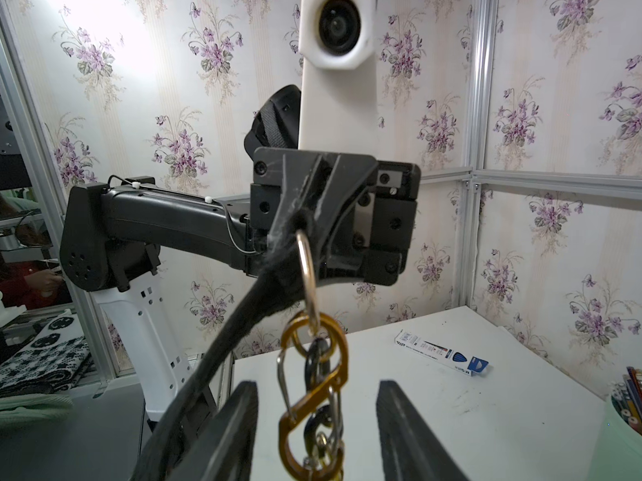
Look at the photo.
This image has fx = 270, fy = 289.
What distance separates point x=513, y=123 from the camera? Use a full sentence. Relative to the camera, point x=513, y=123 sits at a depth of 68.0 cm.
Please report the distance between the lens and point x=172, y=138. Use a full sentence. Seen from the camera, point x=172, y=138 lies at a depth of 59.8 cm.
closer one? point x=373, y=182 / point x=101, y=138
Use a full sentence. Checking point x=373, y=182 against point x=101, y=138, the one with less depth is point x=373, y=182.
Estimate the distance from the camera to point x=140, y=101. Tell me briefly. The distance between the lens and point x=140, y=101 is 56.5 cm.
